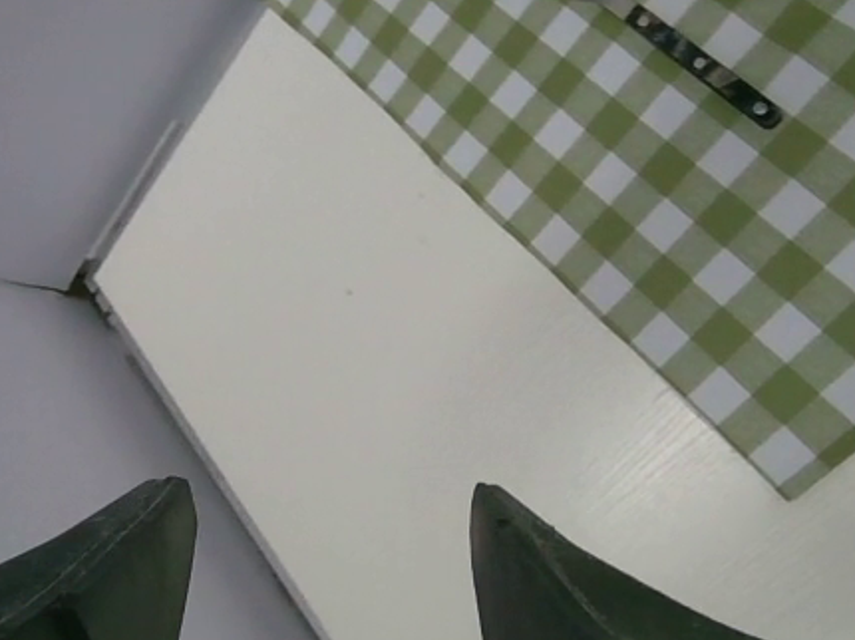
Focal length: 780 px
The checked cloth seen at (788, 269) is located 39.2 cm from the end effector's fingertips.
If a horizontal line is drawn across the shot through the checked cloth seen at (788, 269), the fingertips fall below it.
